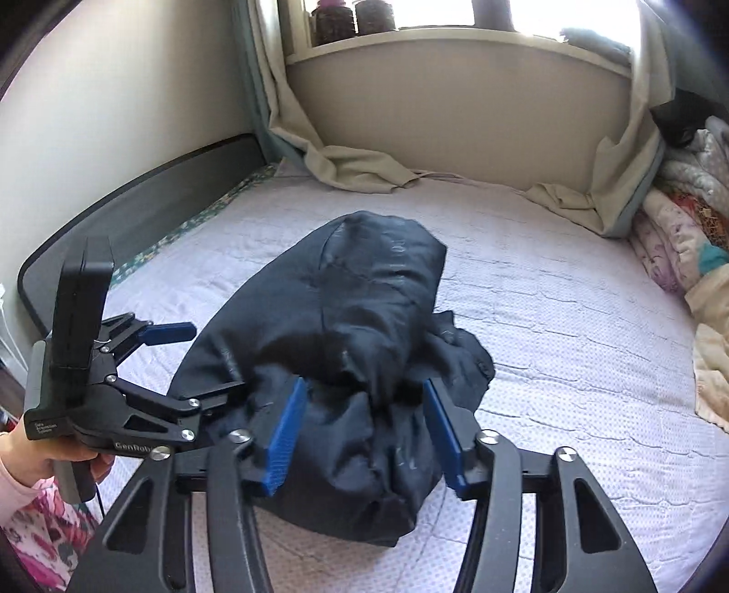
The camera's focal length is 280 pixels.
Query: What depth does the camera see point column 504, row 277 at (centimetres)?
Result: 42.7
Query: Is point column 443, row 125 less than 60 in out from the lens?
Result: Yes.
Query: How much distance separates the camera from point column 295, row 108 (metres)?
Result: 0.812
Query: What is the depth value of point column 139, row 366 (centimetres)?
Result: 35.2
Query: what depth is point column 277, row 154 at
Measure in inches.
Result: 42.3
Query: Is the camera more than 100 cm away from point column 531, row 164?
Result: No.
